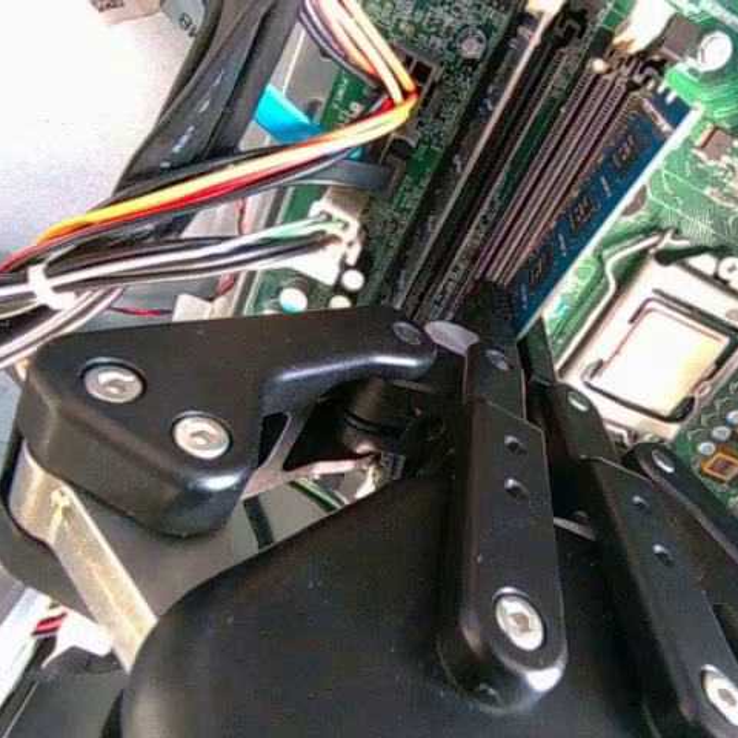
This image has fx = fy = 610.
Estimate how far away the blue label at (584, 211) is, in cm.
14.3
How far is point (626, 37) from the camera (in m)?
0.130
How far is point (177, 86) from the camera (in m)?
0.100
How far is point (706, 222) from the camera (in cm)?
16.9
